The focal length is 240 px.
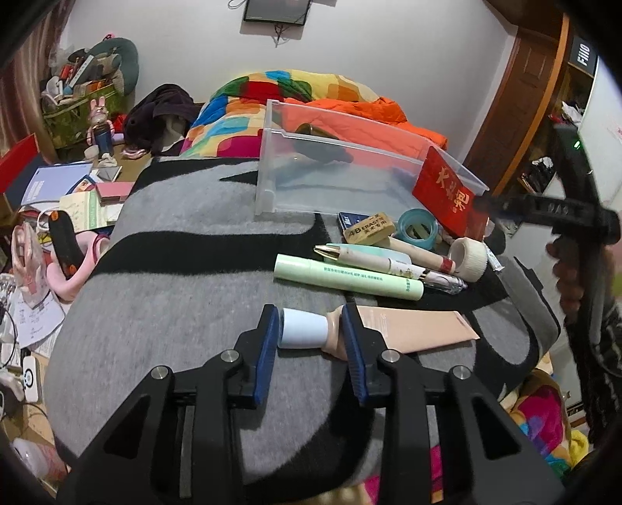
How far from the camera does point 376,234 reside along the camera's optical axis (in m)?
0.183

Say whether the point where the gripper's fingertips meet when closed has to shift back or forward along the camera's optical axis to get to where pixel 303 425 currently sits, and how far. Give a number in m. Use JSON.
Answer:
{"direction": "back", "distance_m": 0.038}

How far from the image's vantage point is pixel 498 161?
159.6cm

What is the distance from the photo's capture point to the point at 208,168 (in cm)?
24.7

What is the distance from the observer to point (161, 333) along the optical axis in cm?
10.7

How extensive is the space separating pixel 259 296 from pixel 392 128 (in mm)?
313

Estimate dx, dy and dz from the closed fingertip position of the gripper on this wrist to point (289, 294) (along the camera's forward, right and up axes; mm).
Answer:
(20, -14, 7)

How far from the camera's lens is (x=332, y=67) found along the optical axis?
4.456ft

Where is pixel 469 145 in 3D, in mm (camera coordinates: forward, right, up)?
(1959, 1679, 1126)

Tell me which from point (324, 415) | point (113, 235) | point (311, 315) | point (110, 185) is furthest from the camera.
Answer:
point (110, 185)

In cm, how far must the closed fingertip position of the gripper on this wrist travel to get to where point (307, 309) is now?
1.5

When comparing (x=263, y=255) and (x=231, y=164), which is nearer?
(x=263, y=255)

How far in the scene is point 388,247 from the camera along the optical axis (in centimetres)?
19.4

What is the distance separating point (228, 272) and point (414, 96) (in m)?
2.159

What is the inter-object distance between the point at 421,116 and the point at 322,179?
7.083ft

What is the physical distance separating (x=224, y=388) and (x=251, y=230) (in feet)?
0.458

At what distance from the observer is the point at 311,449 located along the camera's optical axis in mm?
83

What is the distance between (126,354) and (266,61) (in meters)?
1.808

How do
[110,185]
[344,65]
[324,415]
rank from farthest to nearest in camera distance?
1. [344,65]
2. [110,185]
3. [324,415]

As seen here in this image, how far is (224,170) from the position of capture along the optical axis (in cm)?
24.8

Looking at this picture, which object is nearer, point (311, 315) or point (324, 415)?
point (324, 415)

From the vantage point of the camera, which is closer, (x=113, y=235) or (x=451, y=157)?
(x=113, y=235)

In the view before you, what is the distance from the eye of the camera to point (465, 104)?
5.316ft

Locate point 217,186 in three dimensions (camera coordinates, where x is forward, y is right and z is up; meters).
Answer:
(0.220, -0.094, 0.065)

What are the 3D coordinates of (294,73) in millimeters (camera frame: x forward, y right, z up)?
(772, -69, 721)

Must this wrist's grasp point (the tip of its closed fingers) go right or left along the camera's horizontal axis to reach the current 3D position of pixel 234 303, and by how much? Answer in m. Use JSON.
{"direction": "left", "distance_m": 0.046}

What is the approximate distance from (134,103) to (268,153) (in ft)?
6.302
